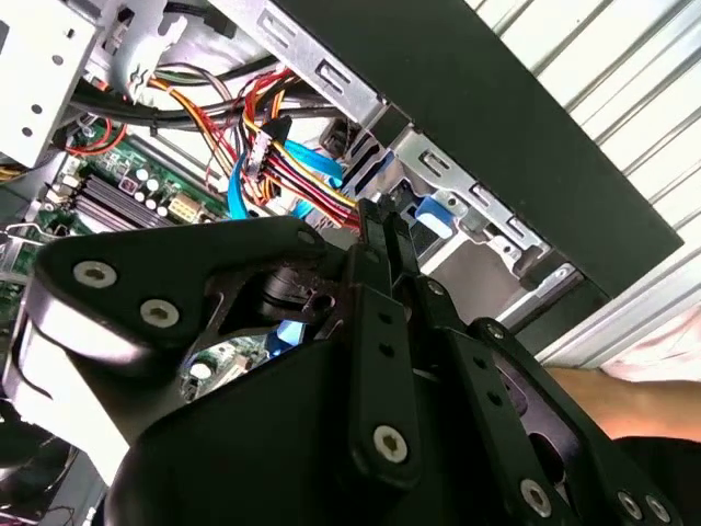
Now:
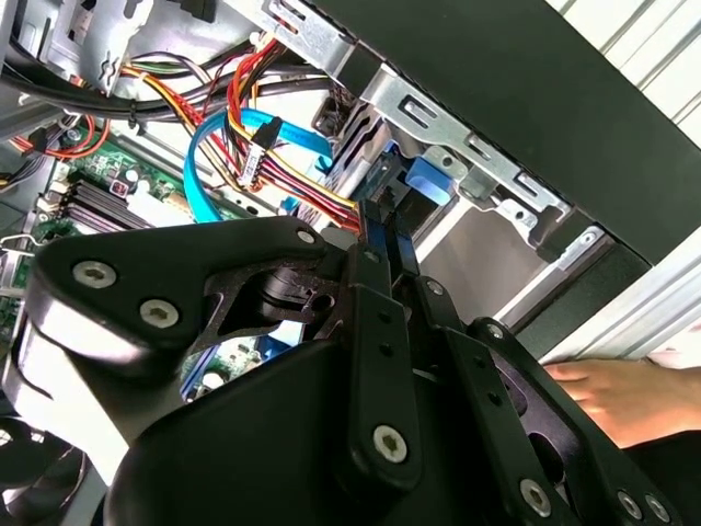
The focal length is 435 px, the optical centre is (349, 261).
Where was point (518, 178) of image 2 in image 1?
[510, 221]
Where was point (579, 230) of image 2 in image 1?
[555, 266]
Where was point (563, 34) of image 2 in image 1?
[557, 114]
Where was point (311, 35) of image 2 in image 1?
[353, 96]
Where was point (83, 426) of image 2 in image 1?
on the gripper
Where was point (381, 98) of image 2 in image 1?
[405, 149]
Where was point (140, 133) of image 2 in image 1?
[153, 134]
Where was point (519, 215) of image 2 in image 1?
[507, 249]
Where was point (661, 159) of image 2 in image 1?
[624, 216]
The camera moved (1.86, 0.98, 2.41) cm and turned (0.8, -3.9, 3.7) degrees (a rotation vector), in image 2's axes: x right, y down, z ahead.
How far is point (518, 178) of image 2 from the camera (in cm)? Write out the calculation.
Match in image 1: (510, 221)
Lens distortion: small
With the camera's turn undone = (510, 221) rotated by (-0.8, 3.9, -3.7) degrees = (541, 215)
Shift in y = 215 - 178 = 37 px
Pixels from centre = 215 - 261 = -46 px
Depth = (focal length * move down - pixels from centre * move ahead) / shift = (435 * 0.98 - (-46) * 2.41) / 37 = (426.3 - (-110.86)) / 37 = 537.16 / 37 = 14.5 cm
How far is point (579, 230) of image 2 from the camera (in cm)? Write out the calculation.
Match in image 1: (555, 266)
Lens distortion: small
With the camera's turn undone = (555, 266) rotated by (-0.8, 3.9, -3.7) degrees = (593, 258)
Shift in y = 258 - 230 = 28 px
Pixels from centre = 258 - 261 = -3 px
Depth = (focal length * move down - pixels from centre * move ahead) / shift = (435 * 0.98 - (-3) * 2.41) / 28 = (426.3 - (-7.23)) / 28 = 433.53 / 28 = 15.5 cm
